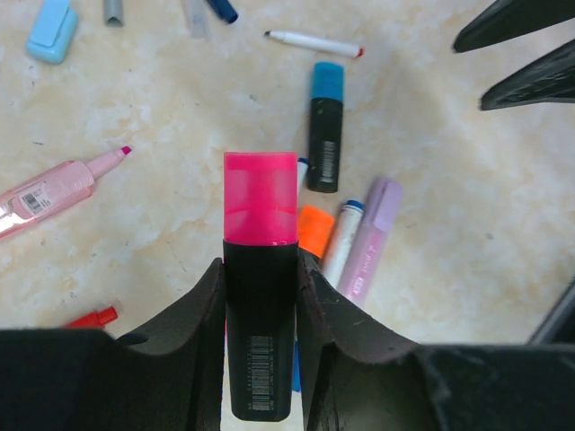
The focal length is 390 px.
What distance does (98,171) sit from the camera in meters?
0.251

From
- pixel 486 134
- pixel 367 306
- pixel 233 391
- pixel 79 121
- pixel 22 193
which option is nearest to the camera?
pixel 233 391

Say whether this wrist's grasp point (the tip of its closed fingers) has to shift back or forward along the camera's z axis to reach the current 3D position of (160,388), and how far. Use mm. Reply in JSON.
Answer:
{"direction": "back", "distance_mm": 98}

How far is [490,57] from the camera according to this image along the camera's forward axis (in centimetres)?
39.4

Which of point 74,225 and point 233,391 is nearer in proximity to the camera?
point 233,391

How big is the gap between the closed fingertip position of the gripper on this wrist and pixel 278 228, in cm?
2.0

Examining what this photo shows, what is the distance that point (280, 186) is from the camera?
135mm

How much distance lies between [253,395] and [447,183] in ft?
0.882

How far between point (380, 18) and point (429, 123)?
0.108m

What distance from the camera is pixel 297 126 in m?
0.314

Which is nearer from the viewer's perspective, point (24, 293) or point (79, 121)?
point (24, 293)

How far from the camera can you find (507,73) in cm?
39.7

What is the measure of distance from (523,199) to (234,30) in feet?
0.982

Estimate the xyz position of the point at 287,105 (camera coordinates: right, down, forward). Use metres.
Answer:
(-0.001, -0.089, 0.314)

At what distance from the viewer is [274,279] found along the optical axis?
0.454ft

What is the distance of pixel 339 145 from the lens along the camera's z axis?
30.6 centimetres

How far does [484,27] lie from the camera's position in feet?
0.568

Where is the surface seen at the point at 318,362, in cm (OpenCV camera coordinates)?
(0.6, 2.9, 7.7)

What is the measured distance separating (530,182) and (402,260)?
6.41 inches

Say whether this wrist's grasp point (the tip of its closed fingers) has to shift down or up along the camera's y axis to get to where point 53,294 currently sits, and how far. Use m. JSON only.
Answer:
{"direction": "down", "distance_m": 0.031}

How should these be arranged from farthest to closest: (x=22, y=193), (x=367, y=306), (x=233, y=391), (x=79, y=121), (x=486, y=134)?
(x=486, y=134)
(x=367, y=306)
(x=79, y=121)
(x=22, y=193)
(x=233, y=391)

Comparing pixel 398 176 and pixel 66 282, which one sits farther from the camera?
pixel 398 176

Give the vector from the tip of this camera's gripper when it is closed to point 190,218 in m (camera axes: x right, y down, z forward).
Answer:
(-0.061, -0.017, 0.124)

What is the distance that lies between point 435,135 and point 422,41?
94mm

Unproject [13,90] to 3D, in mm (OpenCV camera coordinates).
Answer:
(-188, -86, 253)

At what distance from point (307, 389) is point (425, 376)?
6.8cm

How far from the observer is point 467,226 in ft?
1.129
